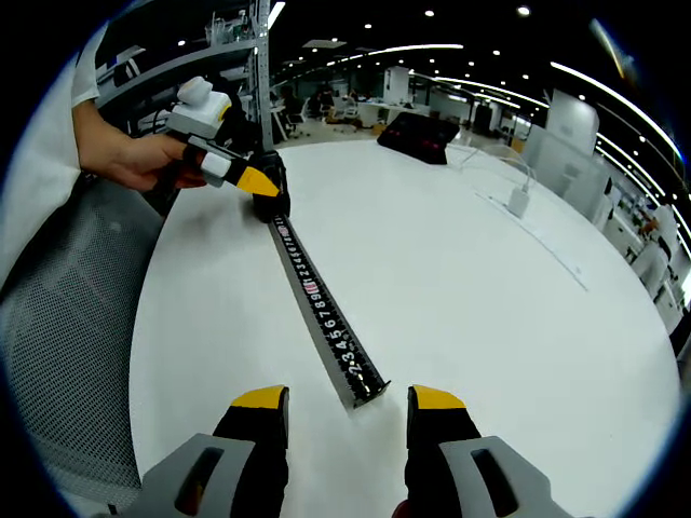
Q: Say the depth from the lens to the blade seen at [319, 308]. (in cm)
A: 17.4
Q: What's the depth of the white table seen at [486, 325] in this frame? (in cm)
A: 18.0
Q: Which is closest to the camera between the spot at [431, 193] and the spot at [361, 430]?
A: spot at [361, 430]
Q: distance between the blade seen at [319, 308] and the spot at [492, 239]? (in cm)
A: 26.5
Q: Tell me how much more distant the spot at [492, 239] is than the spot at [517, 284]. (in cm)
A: 6.0
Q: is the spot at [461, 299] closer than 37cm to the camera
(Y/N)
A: Y
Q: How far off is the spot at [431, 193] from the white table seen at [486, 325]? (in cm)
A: 25.8
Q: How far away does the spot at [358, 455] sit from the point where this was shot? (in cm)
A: 10.9
